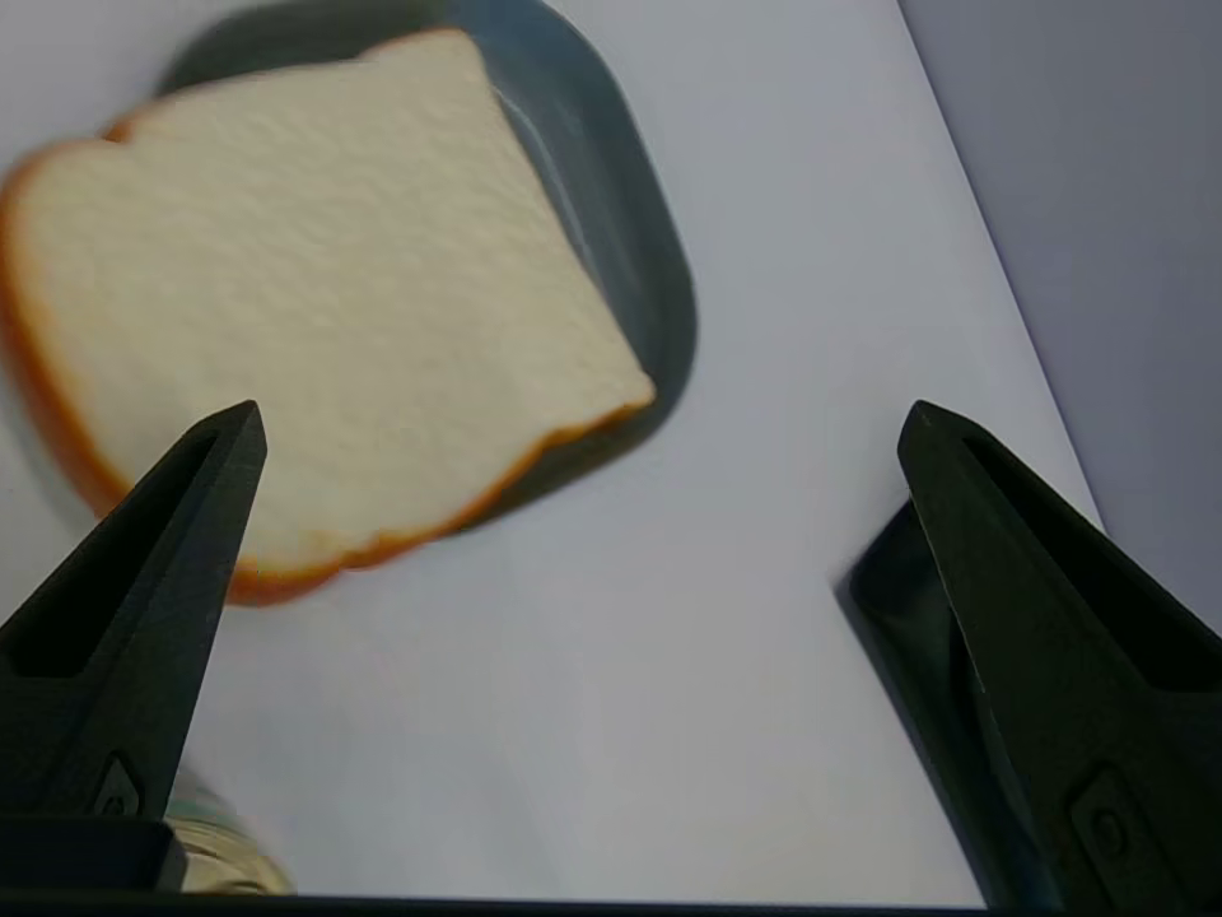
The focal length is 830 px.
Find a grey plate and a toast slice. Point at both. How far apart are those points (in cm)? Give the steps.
Grey plate: pixel (549, 74), depth ≈ 25.7 cm
Toast slice: pixel (294, 250), depth ≈ 16.8 cm
Offset across the image ≈ 9.6 cm
Depth offset = 25.7 - 16.8 = 8.9 cm
Straight-line distance = √(offset across the image² + depth offset²) = √(9.6² + 8.9²) = 13.1 cm
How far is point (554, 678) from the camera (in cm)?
25.3
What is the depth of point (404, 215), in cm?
18.4
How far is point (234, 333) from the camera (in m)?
0.159
